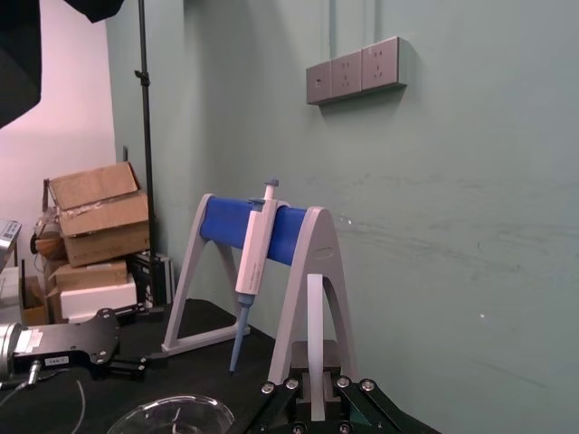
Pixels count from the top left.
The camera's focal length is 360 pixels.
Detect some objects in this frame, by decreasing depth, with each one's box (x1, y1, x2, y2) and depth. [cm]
- brown cardboard box: [22, 276, 49, 326], 176.1 cm
- brown cardboard box: [50, 163, 149, 267], 164.2 cm
- brown cardboard box: [50, 260, 128, 292], 156.8 cm
- brown cardboard box: [44, 260, 68, 324], 154.7 cm
- white box: [61, 274, 137, 322], 153.8 cm
- white box: [0, 267, 22, 324], 138.7 cm
- electrical wall socket: [306, 61, 331, 105], 83.8 cm
- electrical wall socket: [331, 51, 362, 98], 77.1 cm
- electrical wall socket: [362, 37, 405, 90], 70.3 cm
- blue and white pipette stand: [162, 182, 357, 384], 50.8 cm
- white pipette: [230, 179, 280, 374], 43.5 cm
- clear glass dish: [108, 395, 234, 434], 30.4 cm

